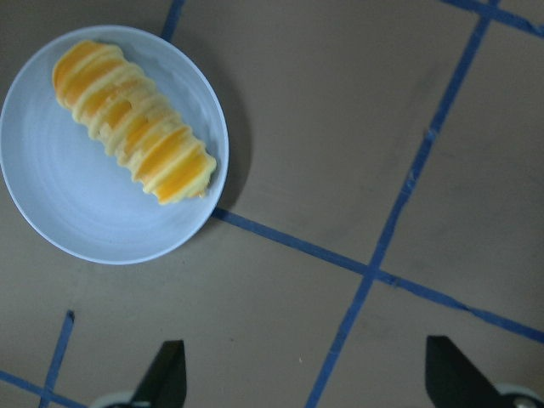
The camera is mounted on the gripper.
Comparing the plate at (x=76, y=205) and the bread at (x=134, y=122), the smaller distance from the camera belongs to the bread.
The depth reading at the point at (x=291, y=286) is 36cm.
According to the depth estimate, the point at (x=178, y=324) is 37cm from the camera.
